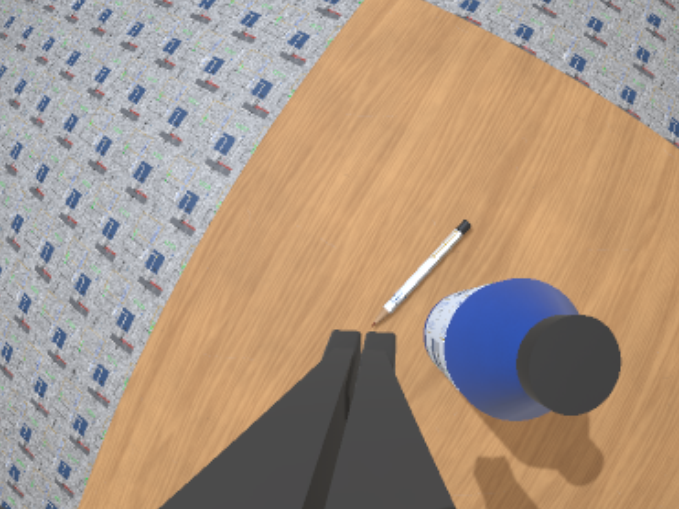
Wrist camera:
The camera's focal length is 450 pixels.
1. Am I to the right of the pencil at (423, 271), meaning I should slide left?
no
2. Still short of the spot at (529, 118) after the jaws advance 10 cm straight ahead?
yes
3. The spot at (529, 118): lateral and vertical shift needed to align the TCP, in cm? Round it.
11 cm to the right; 8 cm up
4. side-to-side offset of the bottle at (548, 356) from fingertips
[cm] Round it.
5 cm to the right
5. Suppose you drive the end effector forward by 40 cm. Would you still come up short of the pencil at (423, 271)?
no
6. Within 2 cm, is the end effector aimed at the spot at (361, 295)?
no
